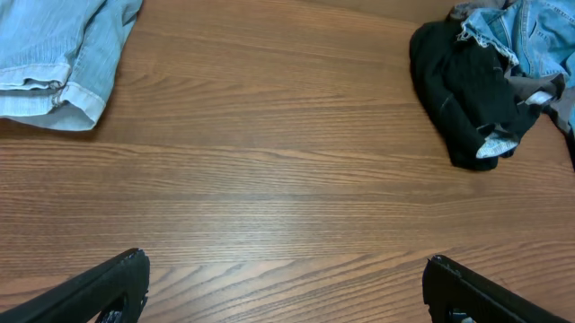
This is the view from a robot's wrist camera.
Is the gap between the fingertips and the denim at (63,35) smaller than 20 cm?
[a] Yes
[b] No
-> b
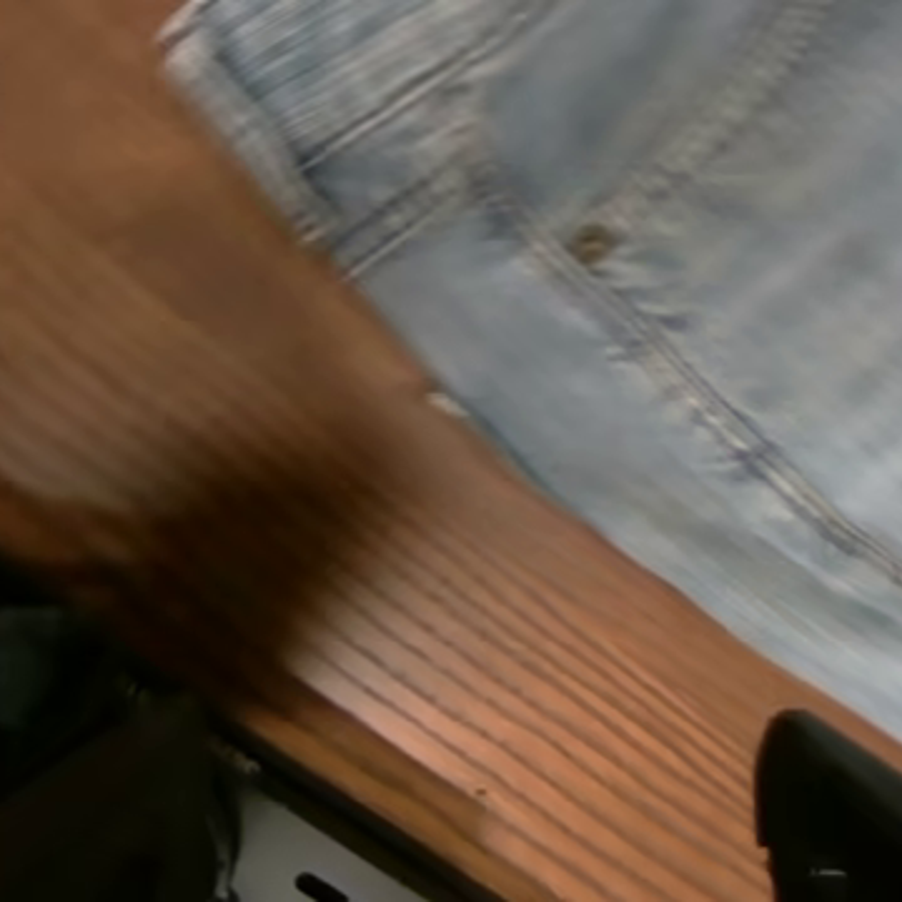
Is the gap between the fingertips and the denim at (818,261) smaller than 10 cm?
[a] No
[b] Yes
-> a
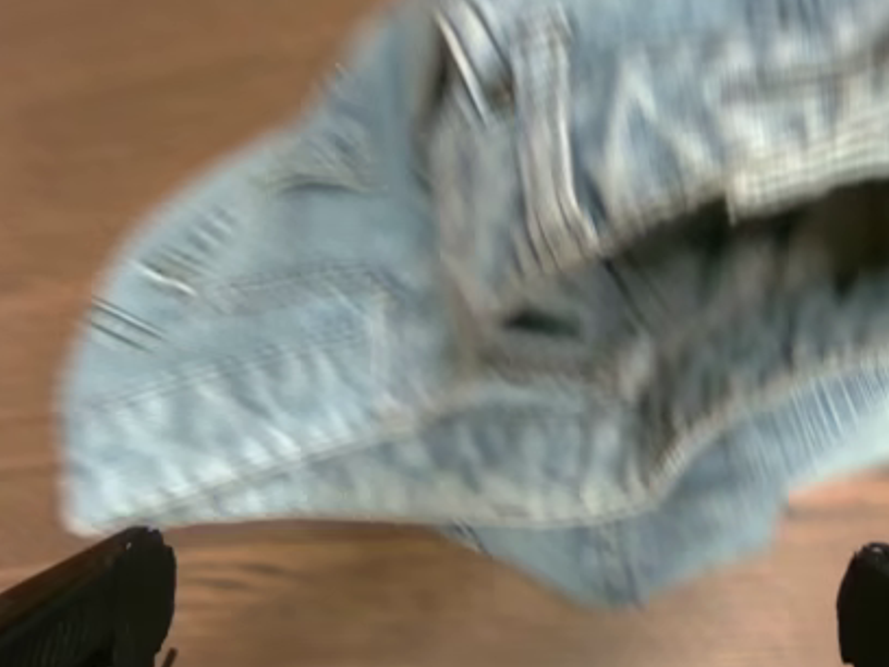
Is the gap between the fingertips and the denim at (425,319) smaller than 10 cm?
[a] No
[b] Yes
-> a
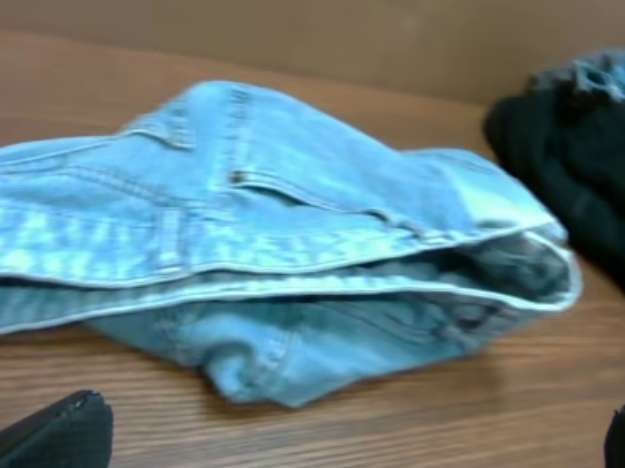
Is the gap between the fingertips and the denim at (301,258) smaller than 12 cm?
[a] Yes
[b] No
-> b
